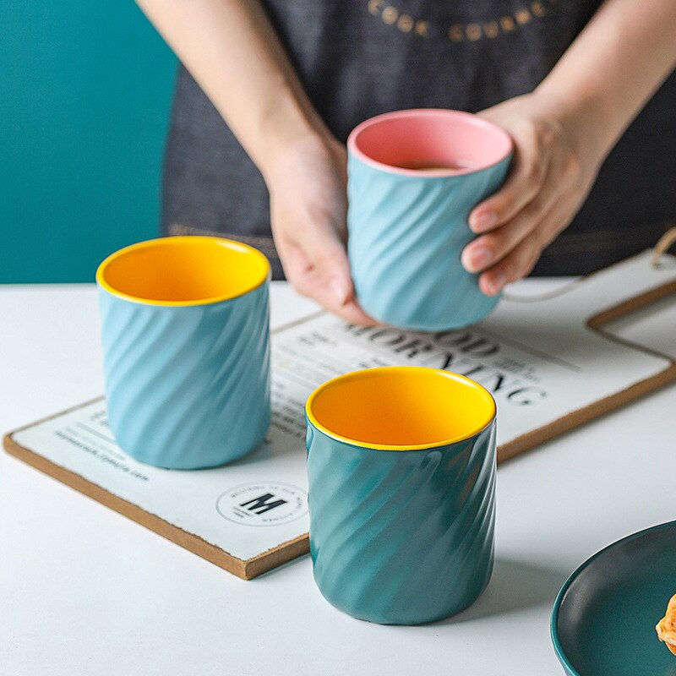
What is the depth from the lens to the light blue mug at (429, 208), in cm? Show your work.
Edge pixels: (429, 110), (429, 332)
True span parallel to the image plane: about 10.9 cm
Span in the image = 332 - 110 = 222 px
Focal length: about 2320 px
Distance from the camera = focal length * true span / span in the image = 2320 * 10.9 / 222 = 113.9 cm
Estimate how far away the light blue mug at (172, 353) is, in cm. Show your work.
Edge pixels: (182, 236), (182, 470)
True span parallel to the image plane: about 10.9 cm
Span in the image = 470 - 236 = 234 px
Distance from the camera = focal length * true span / span in the image = 2320 * 10.9 / 234 = 108.1 cm
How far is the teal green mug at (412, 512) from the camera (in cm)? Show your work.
Edge pixels: (401, 366), (401, 625)
True span parallel to the image plane: about 10.9 cm
Span in the image = 625 - 366 = 259 px
Distance from the camera = focal length * true span / span in the image = 2320 * 10.9 / 259 = 97.6 cm
